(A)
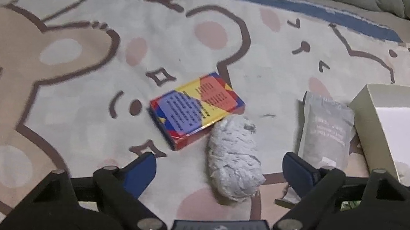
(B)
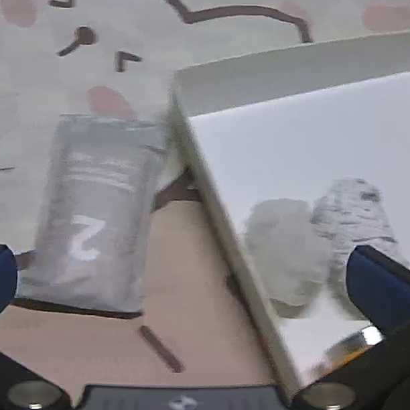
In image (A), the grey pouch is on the right.
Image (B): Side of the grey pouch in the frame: left.
